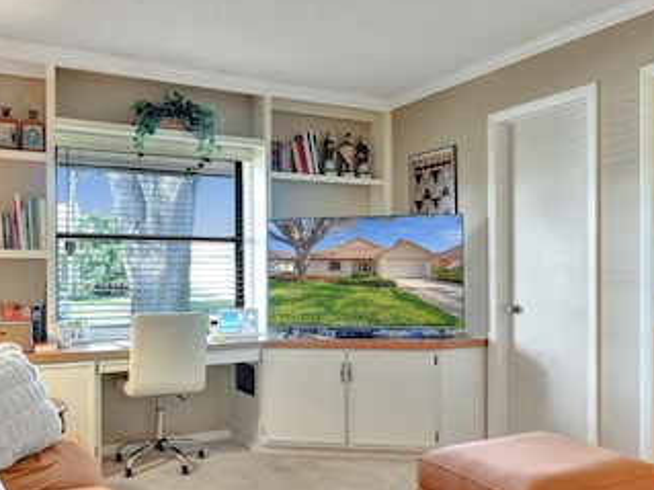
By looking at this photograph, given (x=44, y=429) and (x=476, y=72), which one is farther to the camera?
(x=476, y=72)

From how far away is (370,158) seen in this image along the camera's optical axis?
16.9ft

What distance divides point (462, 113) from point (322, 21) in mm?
1353

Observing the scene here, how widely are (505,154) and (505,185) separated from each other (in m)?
0.19

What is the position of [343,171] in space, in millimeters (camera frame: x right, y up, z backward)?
(114, 550, -5006)

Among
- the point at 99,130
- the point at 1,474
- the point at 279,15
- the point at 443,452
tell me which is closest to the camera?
the point at 1,474

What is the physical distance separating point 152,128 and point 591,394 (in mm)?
3007

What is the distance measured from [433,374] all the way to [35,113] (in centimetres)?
293

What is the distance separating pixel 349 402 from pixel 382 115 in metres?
2.27

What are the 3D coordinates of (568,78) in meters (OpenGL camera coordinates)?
(1.32, 0.90, -3.73)

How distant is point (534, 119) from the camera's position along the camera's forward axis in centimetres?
404

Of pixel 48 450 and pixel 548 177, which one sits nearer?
pixel 48 450

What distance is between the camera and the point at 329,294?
4.34m

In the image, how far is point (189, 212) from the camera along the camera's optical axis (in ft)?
15.0

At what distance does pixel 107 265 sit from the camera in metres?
4.23

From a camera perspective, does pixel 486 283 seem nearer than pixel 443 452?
No

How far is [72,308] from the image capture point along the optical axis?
161 inches

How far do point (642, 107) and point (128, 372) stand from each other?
3072mm

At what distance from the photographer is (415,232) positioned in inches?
169

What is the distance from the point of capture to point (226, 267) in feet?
15.4

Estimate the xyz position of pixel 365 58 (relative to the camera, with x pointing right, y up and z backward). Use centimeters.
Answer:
(23, 114, -413)

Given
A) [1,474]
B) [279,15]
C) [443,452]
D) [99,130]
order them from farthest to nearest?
[99,130] → [279,15] → [443,452] → [1,474]

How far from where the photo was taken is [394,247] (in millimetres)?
4320
